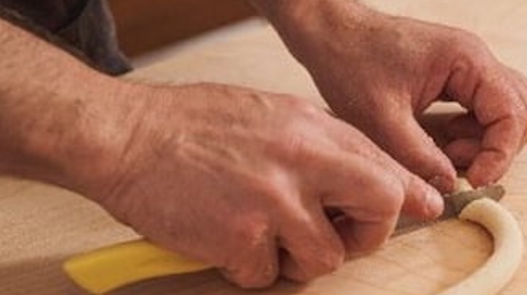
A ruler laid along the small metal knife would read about 7.7 in.
